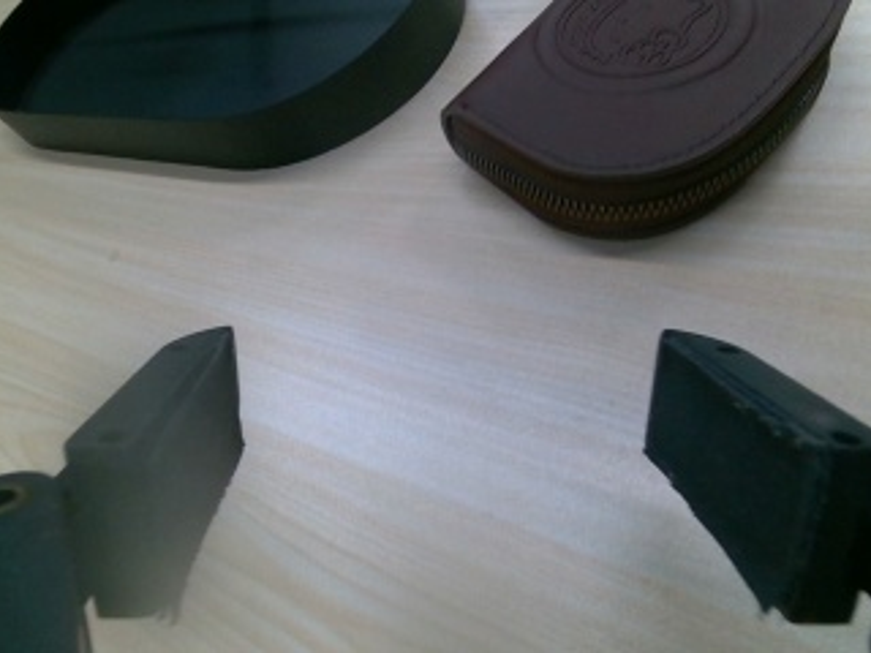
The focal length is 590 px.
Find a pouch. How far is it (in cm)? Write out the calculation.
Pixel: (646, 93)
Edges: (442, 119), (798, 119)
Apparent size = 798 - 442 = 356 px
Physical size ~ 10.0 cm
Distance from the camera = focal length * physical size / apparent size = 590 * 10.0 / 356 = 16.6 cm
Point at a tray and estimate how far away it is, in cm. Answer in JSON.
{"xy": [224, 134], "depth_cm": 23.2}
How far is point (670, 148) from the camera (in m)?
0.149
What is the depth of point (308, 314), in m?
0.200
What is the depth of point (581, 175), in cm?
15.6
